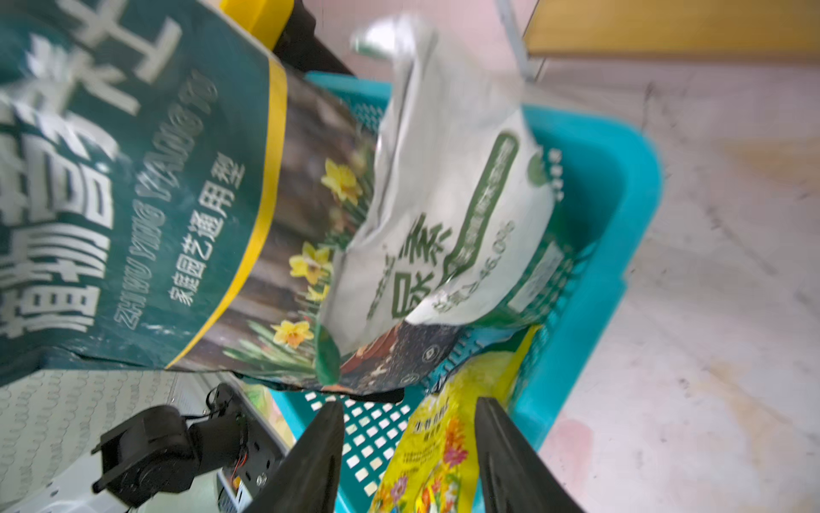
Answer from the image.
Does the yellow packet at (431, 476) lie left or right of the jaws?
Right for the yellow packet at (431, 476).
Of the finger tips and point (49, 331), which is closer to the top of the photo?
Point (49, 331) is closer to the top edge than the finger tips.
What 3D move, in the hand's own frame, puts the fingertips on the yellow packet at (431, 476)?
Move the gripper 0.4 in right, 2.2 in down and 0.4 in forward.
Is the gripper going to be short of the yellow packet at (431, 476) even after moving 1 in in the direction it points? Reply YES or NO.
NO
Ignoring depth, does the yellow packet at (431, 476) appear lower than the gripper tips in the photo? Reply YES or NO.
YES.
